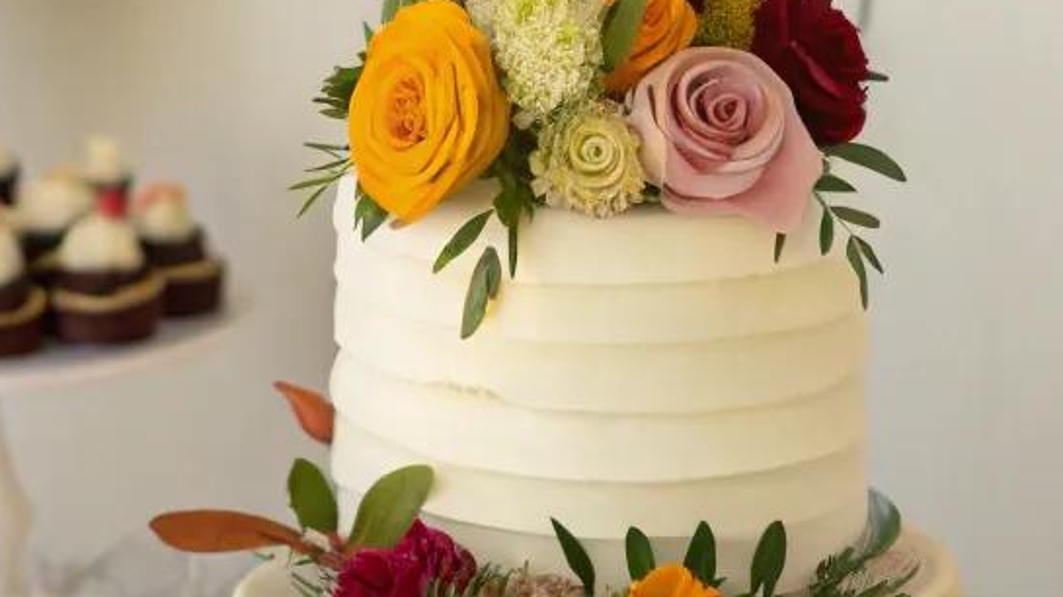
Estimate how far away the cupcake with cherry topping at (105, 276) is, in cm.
218.2
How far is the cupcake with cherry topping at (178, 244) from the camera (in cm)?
226.8
